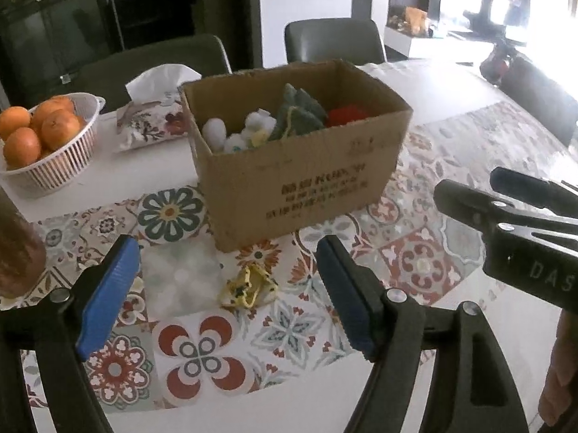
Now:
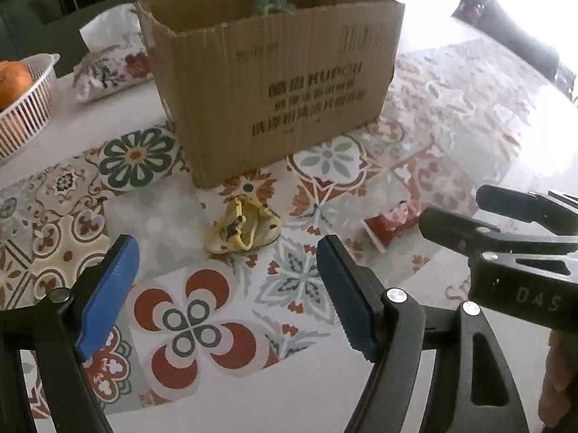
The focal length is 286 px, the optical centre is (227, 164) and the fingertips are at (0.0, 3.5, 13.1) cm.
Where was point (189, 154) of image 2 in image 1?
[214, 221]
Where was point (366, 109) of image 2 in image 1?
[368, 194]
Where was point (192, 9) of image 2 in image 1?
[229, 96]
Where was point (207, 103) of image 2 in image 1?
[232, 199]
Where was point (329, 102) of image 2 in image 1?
[333, 193]
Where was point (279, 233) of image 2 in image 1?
[276, 296]
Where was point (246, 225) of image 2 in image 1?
[251, 288]
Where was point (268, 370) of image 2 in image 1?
[251, 394]
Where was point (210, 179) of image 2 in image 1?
[230, 245]
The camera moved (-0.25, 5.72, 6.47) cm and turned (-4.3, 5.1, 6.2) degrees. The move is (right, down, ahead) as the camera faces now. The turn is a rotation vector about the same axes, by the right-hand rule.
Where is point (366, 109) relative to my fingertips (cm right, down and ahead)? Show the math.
Match in image 1: (368, 194)
Lens distortion: too large to triangulate
Depth ≈ 28.8 cm
Right of the camera ≈ 15.6 cm
Down from the camera ≈ -6.1 cm
Offset = (right, down, depth) - fingertips = (15.6, -6.1, 28.8) - (0.0, 3.5, 13.1) = (15.6, -9.6, 15.7) cm
Would closing now pinch that exact spot? no
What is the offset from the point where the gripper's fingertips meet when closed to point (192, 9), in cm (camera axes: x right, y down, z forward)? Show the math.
Match in image 1: (229, 96)
Lens distortion: too large to triangulate
Depth ≈ 27.8 cm
Right of the camera ≈ -3.8 cm
Down from the camera ≈ -17.0 cm
Offset = (right, down, depth) - fingertips = (-3.8, -17.0, 27.8) - (0.0, 3.5, 13.1) = (-3.8, -20.5, 14.7) cm
Would closing now pinch that exact spot? no
